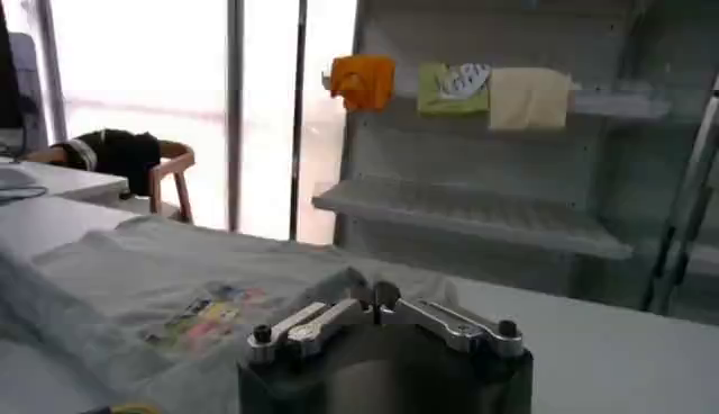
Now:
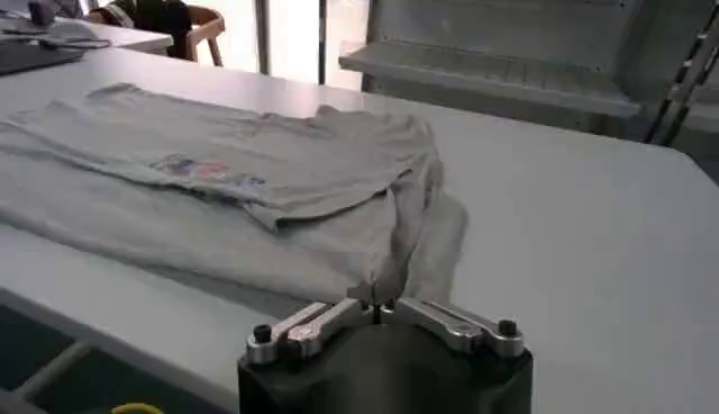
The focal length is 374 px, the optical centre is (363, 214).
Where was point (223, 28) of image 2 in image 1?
[192, 162]
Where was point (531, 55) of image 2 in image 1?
[506, 191]
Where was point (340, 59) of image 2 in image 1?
[314, 199]
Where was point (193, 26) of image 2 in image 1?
[162, 160]
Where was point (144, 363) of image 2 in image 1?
out of view
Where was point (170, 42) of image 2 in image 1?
[124, 184]
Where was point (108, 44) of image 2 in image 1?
[43, 192]
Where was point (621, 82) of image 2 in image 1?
[601, 219]
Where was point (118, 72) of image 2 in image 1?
[35, 234]
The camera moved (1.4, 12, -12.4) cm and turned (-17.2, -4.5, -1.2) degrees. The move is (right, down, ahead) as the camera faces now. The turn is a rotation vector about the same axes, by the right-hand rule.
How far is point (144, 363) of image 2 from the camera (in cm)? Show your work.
Same point in image 1: out of view, so can't triangulate
Depth by eye ~ 22.4 cm
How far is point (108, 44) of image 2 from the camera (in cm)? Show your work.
Same point in image 1: (43, 192)
Lens distortion: small
Without the rotation = (43, 192) rotated by (17.2, 4.5, 1.2) degrees = (74, 72)
Shift in x = 74 - 108 = -34 px
Pixels from centre = 74 - 363 = -289 px
Depth = (focal length * move right - pixels from centre * move ahead) / shift = (374 * 1.4 - (-289) * (-12.4)) / (-34) = (523.6 - 3583.6) / (-34) = -3060 / (-34) = 90.0 cm
